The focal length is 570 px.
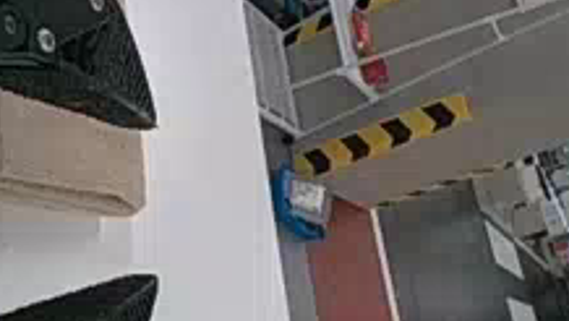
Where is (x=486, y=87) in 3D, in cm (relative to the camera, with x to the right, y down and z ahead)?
(79.6, -28.8, 216.8)

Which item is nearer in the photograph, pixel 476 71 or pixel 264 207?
pixel 264 207

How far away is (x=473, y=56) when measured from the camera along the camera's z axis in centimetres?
222.3

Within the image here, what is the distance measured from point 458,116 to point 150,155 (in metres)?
1.948

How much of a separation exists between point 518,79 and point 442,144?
0.472 meters

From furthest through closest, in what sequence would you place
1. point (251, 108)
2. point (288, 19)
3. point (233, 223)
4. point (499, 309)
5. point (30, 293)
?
point (499, 309), point (288, 19), point (251, 108), point (233, 223), point (30, 293)

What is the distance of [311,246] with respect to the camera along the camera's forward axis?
2.492m

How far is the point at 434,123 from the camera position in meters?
2.266

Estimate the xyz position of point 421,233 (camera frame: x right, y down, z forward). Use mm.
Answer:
(1020, 542, 4096)

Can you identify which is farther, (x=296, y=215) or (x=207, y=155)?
(x=296, y=215)

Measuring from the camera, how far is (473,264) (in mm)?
5367

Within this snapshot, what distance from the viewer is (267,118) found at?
7.694 feet

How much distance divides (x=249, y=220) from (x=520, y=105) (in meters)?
1.955

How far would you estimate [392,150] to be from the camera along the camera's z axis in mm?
2374

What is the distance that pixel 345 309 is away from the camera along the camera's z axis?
257.8cm

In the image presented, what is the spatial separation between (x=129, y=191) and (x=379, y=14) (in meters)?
2.349

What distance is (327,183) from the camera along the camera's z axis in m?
2.689

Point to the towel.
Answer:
(56, 150)
